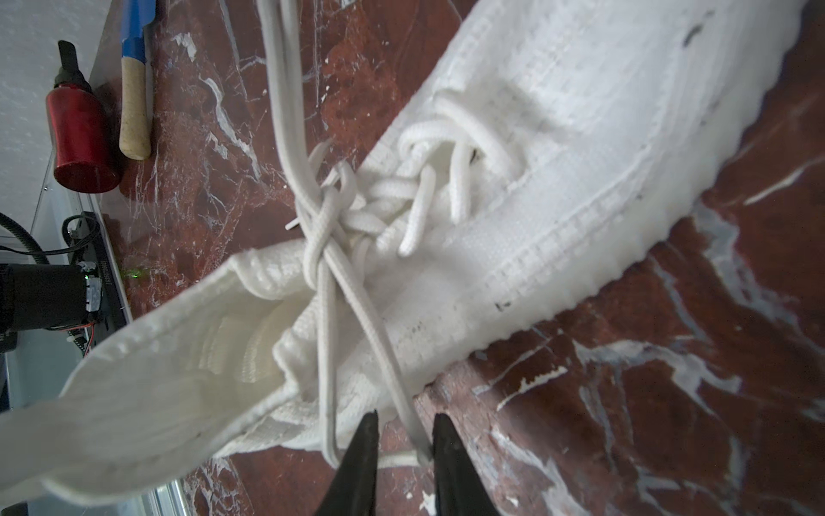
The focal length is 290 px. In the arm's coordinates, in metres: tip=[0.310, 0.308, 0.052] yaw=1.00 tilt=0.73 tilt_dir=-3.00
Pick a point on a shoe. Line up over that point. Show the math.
Shoe: pixel (574, 121)
Where the gripper would land: (446, 384)
Offset right in the picture ~ 0.051 m
Offset up in the picture ~ 0.086 m
Picture right, in the arm's axes = (cos(yaw), sin(yaw)) = (cos(1.00), sin(1.00)) = (0.540, 0.841)
Picture up, in the arm's axes = (-sin(yaw), cos(yaw)) = (-0.841, 0.540)
Move = offset right * picture right + offset up * picture up = 0.051 * (0.540, 0.841) + 0.086 * (-0.841, 0.540) = (-0.045, 0.089) m
Goal = tip + move = (0.310, 0.308) + (-0.045, 0.089) = (0.265, 0.397) m
Distance to move = sqrt((-0.045)**2 + 0.089**2) = 0.100 m
Lined up before the move (within 0.02 m)? 0.100 >= 0.02, so no
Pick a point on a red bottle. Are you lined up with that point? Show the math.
Red bottle: pixel (84, 170)
Where the gripper would land: (446, 384)
Offset right in the picture ~ -0.389 m
Offset up in the picture ~ 0.152 m
Picture right, in the arm's axes = (cos(yaw), sin(yaw)) = (cos(1.00), sin(1.00)) = (0.540, 0.841)
Picture up, in the arm's axes = (-sin(yaw), cos(yaw)) = (-0.841, 0.540)
Move = offset right * picture right + offset up * picture up = -0.389 * (0.540, 0.841) + 0.152 * (-0.841, 0.540) = (-0.338, -0.245) m
Goal = tip + move = (0.310, 0.308) + (-0.338, -0.245) = (-0.028, 0.063) m
Distance to move = sqrt((-0.338)**2 + (-0.245)**2) = 0.417 m
Lined up (within 0.02 m)? 0.417 >= 0.02, so no
